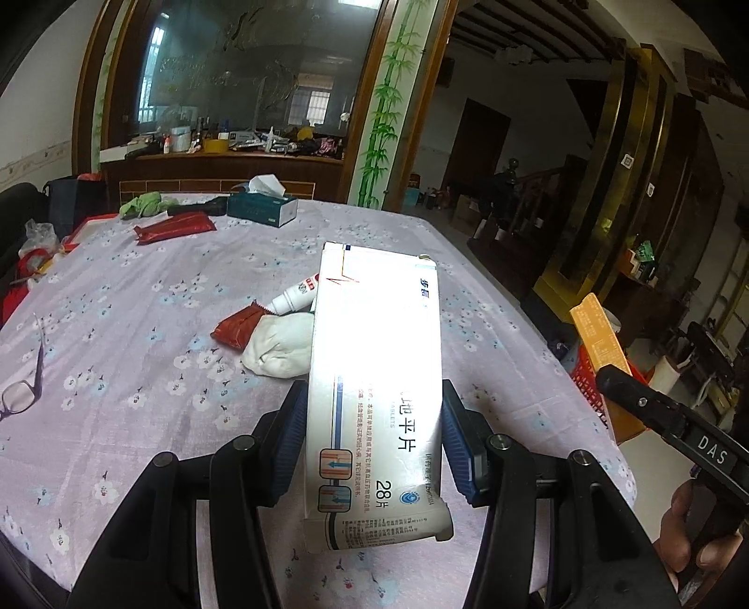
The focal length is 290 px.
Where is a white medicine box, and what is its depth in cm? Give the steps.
Position in the image: (377, 375)
Edge pixels: (307, 398), (442, 390)
Size in pixels = sqrt((442 - 307)^2 + (398 - 390)^2) = 135 px
True size: about 5.1 cm
Depth = focal length * true size / size in pixels = 290 * 5.1 / 135 = 11.0 cm
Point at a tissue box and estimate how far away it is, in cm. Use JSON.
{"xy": [262, 209], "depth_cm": 55.8}
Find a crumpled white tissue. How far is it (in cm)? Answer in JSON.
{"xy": [281, 349], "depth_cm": 25.2}
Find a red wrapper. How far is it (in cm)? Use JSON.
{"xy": [237, 328], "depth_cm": 27.1}
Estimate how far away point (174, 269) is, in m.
0.371
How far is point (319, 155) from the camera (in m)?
1.076
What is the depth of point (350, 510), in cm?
8.4
